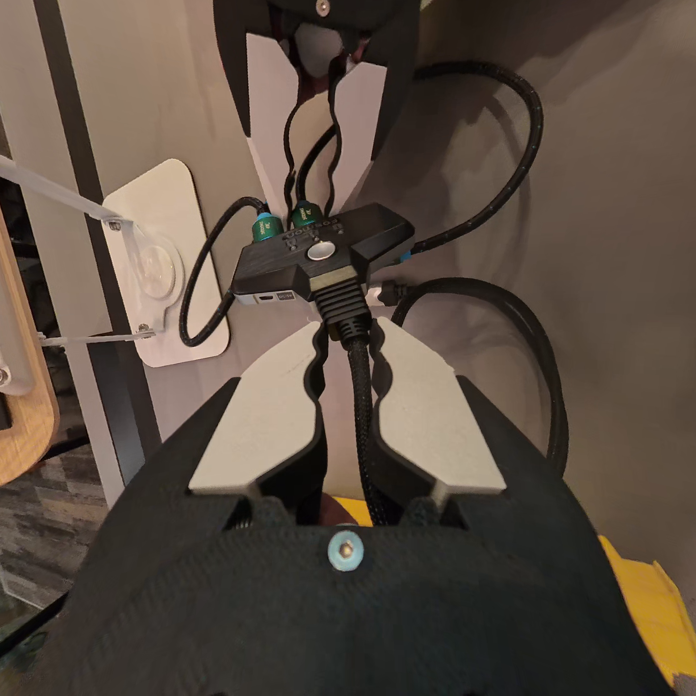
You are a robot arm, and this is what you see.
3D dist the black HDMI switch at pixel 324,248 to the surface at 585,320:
20.2cm
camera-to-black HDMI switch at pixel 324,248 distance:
14.6cm
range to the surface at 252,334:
33.1cm
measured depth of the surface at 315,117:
26.4cm
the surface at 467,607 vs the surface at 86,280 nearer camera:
The surface at 467,607
